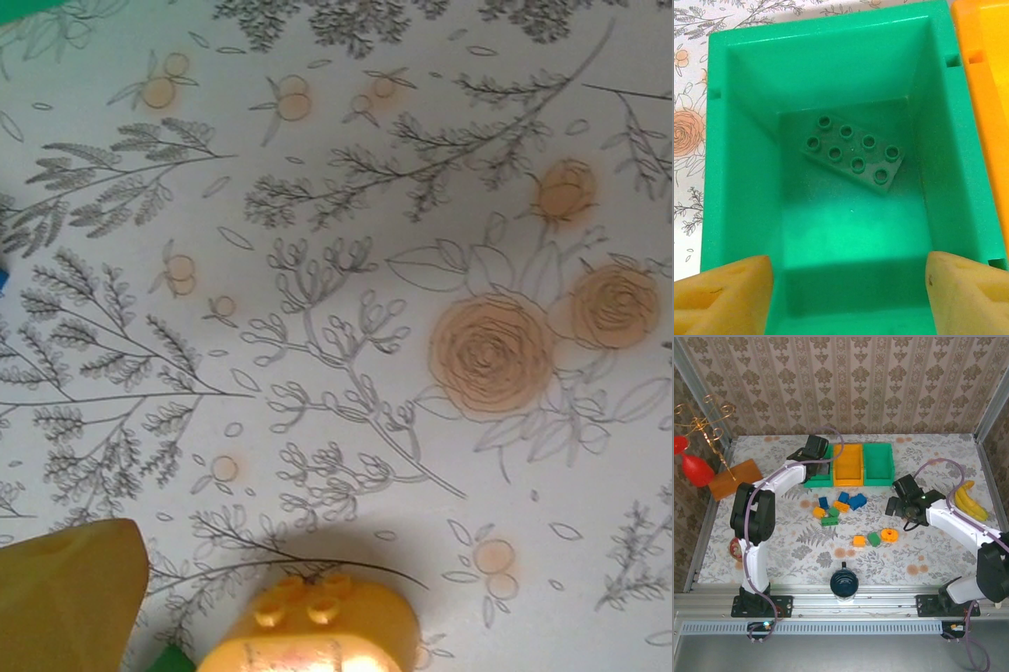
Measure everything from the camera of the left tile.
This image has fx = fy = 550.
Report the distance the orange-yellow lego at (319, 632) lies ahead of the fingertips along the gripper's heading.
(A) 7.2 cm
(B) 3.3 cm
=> (B) 3.3 cm
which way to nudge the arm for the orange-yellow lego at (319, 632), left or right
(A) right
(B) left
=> (B) left
